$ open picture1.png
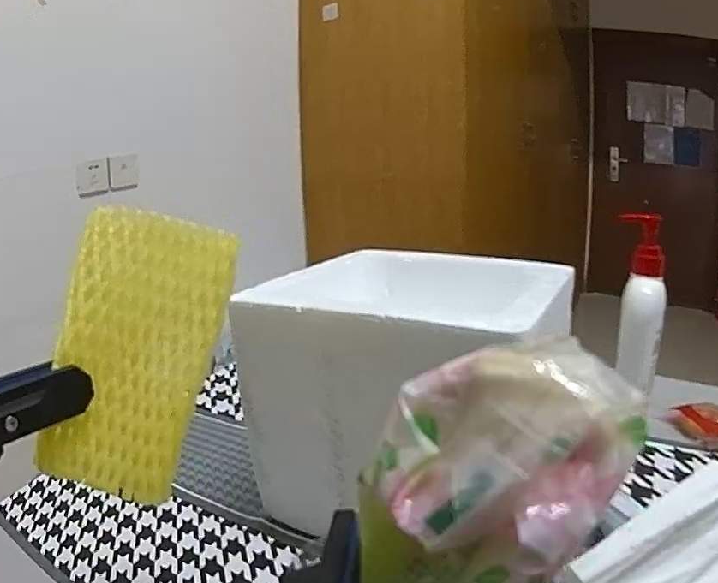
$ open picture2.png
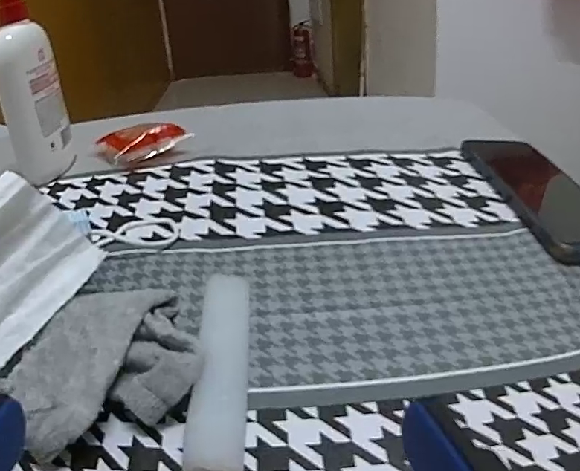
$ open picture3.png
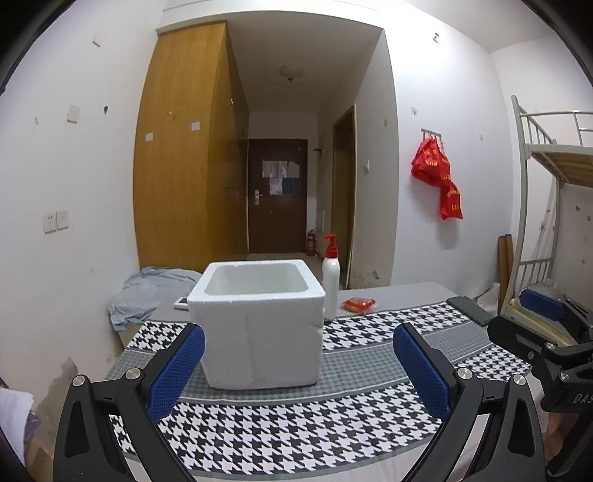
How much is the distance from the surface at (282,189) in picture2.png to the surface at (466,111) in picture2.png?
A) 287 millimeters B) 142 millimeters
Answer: A
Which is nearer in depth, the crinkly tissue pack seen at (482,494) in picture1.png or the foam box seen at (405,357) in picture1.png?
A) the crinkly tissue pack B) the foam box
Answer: A
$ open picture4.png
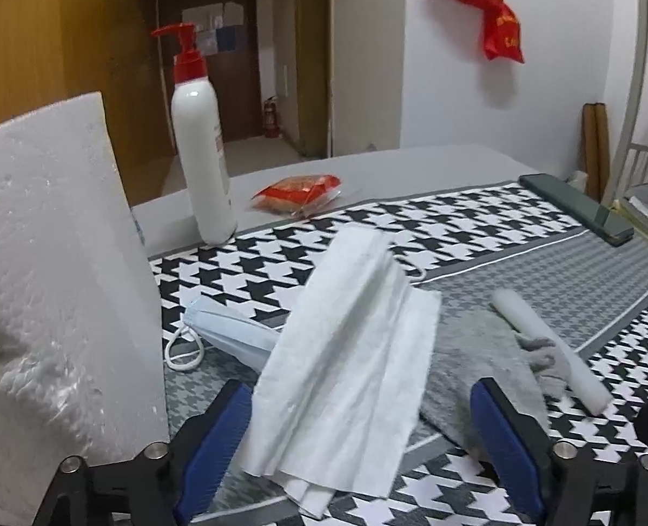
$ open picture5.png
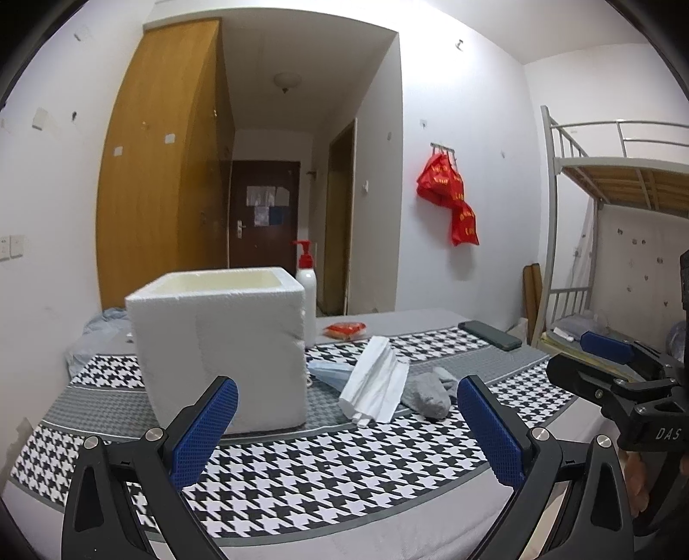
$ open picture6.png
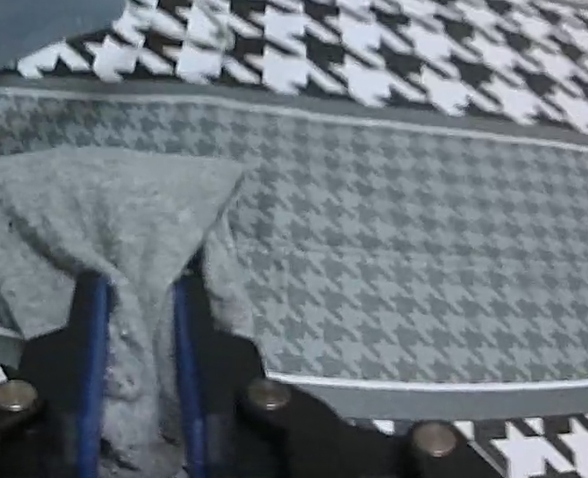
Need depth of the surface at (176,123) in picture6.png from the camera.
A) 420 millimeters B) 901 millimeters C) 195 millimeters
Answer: C
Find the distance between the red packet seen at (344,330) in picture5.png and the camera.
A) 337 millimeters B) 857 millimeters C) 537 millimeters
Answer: C
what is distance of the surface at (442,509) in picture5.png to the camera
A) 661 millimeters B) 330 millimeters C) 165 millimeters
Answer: C
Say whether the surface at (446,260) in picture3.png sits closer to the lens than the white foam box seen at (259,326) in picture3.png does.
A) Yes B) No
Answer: B
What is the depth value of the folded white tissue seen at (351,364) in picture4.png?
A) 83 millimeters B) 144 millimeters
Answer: B
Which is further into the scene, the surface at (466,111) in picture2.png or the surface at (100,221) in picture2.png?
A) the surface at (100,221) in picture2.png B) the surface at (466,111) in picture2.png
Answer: B
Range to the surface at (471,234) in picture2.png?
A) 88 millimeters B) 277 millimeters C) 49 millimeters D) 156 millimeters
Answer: B
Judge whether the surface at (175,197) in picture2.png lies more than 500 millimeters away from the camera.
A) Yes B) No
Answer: B
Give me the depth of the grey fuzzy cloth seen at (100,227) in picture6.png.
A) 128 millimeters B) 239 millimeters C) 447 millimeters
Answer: A
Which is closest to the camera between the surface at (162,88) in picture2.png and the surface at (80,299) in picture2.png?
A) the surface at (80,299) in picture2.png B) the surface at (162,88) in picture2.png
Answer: A
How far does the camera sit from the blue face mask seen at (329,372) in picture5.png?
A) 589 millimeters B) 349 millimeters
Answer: B
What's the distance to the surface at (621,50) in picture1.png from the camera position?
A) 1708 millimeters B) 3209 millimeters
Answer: B
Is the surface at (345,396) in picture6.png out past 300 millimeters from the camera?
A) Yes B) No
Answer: B
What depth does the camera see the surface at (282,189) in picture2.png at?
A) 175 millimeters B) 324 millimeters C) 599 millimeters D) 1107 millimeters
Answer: B
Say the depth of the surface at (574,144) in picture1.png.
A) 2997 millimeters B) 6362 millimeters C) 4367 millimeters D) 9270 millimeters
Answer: A
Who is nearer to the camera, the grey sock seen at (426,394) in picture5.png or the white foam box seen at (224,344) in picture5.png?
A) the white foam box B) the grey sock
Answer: A
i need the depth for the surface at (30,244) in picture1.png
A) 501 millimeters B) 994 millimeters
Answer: B
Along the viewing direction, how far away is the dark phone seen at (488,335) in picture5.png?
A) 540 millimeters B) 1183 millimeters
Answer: A
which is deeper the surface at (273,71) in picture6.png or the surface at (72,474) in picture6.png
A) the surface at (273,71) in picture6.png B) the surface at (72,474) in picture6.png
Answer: A
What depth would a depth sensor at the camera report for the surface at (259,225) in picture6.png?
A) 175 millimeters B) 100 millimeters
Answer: A
